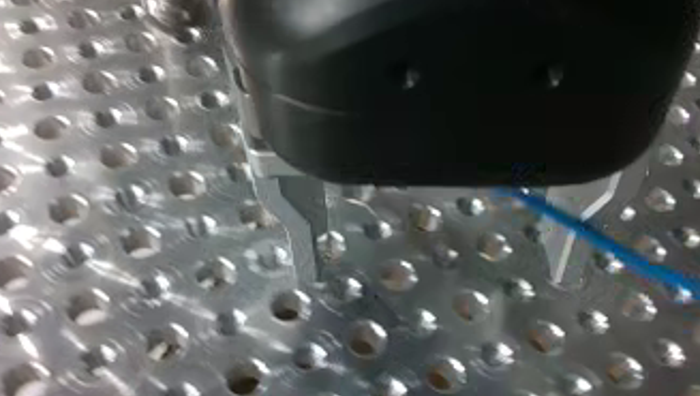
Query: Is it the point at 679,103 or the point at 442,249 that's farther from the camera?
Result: the point at 679,103
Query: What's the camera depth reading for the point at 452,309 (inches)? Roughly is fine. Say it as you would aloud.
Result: six inches
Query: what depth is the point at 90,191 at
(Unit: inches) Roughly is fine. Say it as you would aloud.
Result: seven inches
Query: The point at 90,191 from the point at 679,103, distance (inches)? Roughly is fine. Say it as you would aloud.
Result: seven inches
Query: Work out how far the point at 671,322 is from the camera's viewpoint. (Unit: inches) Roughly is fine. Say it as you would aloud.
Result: six inches
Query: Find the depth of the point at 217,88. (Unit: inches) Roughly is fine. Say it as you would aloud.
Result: eight inches
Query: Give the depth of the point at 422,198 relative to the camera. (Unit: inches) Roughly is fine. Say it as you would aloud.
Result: seven inches
